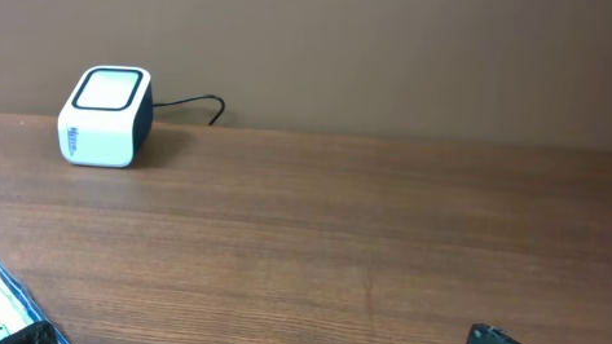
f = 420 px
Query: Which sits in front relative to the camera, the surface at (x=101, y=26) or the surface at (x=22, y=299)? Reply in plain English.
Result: That's the surface at (x=22, y=299).
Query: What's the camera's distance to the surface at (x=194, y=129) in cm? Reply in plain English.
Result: Estimated at 58.8 cm.
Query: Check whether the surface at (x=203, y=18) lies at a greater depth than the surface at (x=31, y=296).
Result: yes
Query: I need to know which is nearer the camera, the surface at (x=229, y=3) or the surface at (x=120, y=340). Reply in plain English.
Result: The surface at (x=120, y=340), it seems.
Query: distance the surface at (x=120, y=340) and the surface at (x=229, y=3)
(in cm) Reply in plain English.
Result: Close to 43.3 cm.
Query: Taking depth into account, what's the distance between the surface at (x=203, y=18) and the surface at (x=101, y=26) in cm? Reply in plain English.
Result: That's roughly 14.5 cm.
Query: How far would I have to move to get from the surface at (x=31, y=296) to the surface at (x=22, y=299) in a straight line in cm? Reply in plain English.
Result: The distance is about 4.2 cm.
